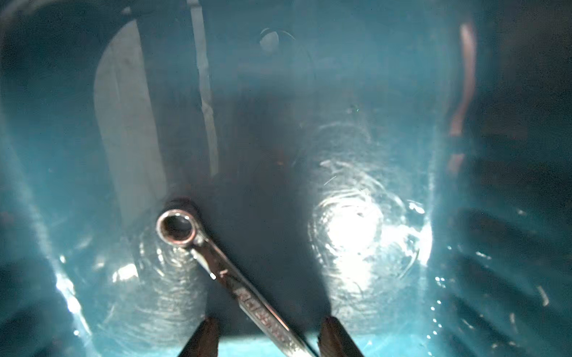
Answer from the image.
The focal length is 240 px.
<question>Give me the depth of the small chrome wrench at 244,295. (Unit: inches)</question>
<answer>About 3.4 in</answer>
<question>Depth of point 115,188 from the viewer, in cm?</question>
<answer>About 7.4 cm</answer>
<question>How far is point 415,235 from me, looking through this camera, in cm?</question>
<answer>About 8.9 cm</answer>
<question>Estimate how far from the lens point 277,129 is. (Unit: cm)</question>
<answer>About 7.5 cm</answer>
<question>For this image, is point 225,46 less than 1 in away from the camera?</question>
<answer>Nope</answer>
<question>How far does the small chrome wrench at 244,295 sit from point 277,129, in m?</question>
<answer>About 0.057 m</answer>
